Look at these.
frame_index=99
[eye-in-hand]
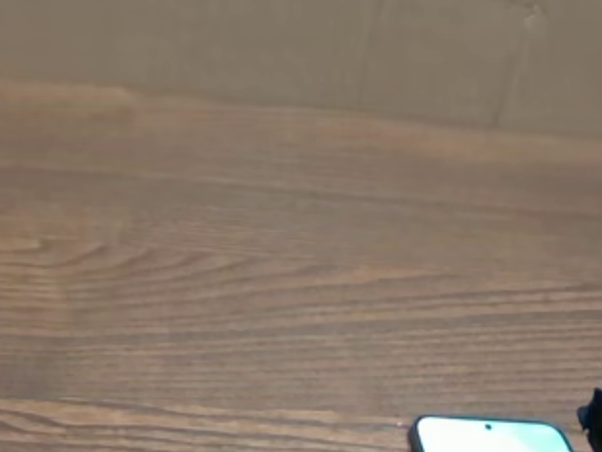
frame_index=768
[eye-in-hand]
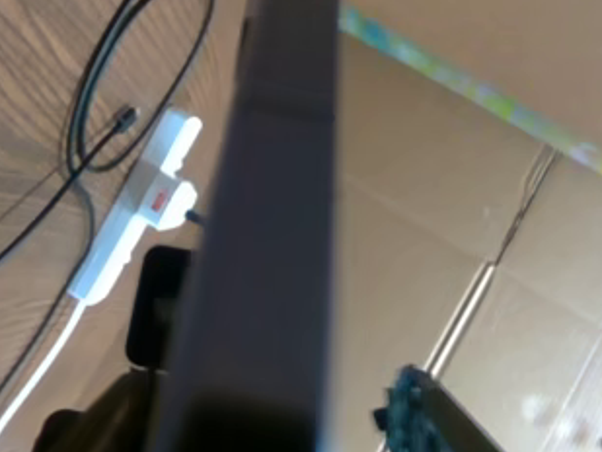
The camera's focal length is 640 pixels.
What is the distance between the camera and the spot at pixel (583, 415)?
Roughly 100.5 cm

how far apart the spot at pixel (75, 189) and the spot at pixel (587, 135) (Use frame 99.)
Roughly 52.3 cm

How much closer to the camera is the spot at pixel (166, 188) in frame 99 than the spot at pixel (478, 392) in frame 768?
53.9 cm

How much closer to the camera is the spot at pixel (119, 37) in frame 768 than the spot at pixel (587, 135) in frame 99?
28.7 cm

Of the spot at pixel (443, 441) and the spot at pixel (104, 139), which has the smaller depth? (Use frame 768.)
The spot at pixel (443, 441)

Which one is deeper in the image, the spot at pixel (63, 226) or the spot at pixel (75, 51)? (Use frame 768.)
The spot at pixel (63, 226)

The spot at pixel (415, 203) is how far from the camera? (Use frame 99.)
Roughly 50.0 cm

